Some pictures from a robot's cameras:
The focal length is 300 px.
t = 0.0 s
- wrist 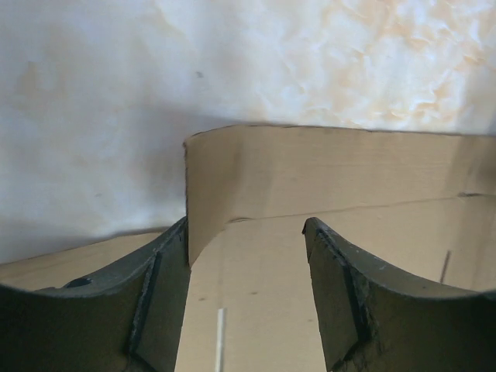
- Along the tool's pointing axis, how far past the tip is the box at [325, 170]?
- 2.5 inches
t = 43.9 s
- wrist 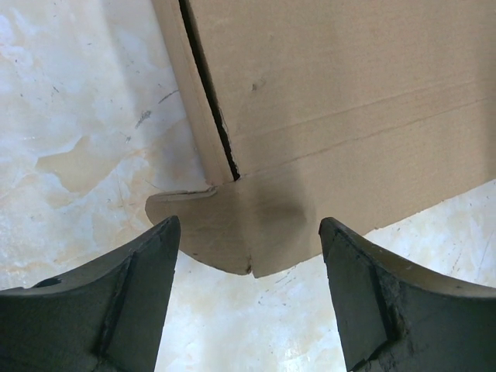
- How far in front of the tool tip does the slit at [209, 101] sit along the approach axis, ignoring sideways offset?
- 1.5 inches
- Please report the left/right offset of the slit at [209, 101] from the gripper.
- 0.8 inches left
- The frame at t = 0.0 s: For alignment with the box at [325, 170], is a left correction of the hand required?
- no
